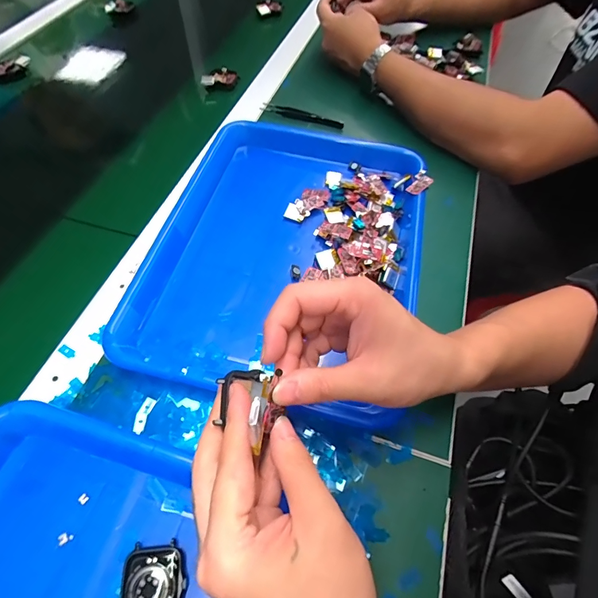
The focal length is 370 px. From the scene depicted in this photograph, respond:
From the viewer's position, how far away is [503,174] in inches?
17.95

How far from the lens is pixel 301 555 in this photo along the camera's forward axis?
167 millimetres

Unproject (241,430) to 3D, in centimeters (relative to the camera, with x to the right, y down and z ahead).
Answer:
(-2.9, 6.6, 19.0)

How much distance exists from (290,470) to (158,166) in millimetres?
1297

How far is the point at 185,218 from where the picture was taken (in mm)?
373

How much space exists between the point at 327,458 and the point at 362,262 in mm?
179

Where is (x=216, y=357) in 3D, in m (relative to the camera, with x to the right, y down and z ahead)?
(-0.071, 0.051, 0.323)

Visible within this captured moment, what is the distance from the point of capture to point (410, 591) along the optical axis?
0.248 metres

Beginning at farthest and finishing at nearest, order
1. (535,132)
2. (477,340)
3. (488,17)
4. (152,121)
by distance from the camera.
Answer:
(152,121) > (488,17) > (535,132) > (477,340)

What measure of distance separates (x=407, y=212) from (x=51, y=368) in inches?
14.60

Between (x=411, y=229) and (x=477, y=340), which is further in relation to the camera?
(x=411, y=229)

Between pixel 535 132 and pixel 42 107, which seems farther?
pixel 42 107

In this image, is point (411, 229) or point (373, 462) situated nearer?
point (373, 462)

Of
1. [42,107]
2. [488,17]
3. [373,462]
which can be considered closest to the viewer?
[373,462]

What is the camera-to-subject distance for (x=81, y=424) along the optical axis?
268mm

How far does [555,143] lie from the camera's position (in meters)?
0.404

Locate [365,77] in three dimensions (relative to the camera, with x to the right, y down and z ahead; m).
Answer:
(0.093, -0.310, 0.525)

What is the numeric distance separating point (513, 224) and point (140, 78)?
44.12 inches

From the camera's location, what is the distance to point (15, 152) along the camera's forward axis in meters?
1.060

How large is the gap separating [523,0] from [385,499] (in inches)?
31.62

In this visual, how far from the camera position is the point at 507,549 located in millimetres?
313

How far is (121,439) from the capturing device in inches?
10.45

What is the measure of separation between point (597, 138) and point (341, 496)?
43.6cm
